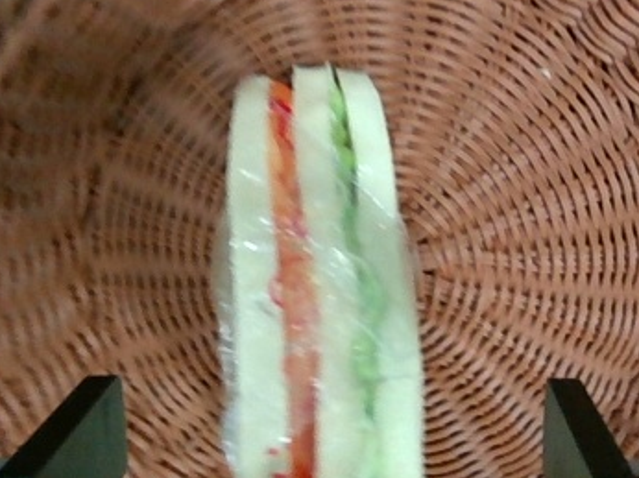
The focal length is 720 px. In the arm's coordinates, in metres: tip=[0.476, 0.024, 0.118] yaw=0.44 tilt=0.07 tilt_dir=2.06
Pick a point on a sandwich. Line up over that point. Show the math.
Sandwich: at (313, 333)
Going straight down, the gripper lands at: (345, 357)
Error right in the image ≈ -0.009 m
Error up in the image ≈ 0.004 m
Image right, in the arm's axes = (cos(yaw), sin(yaw)) = (cos(0.44), sin(0.44)) = (0.905, 0.426)
Image up, in the arm's axes = (-sin(yaw), cos(yaw)) = (-0.426, 0.905)
Move = error right × image right + error up × image up = -0.009 × (0.905, 0.426) + 0.004 × (-0.426, 0.905) = (-0.010, 0.000) m
Target = tip + move = (0.476, 0.024) + (-0.010, 0.000) = (0.466, 0.024) m
Distance to move = √((-0.010)² + 0.000²) = 0.010 m
Lined up before moving (within 0.02 m)? 0.010 < 0.02, so yes
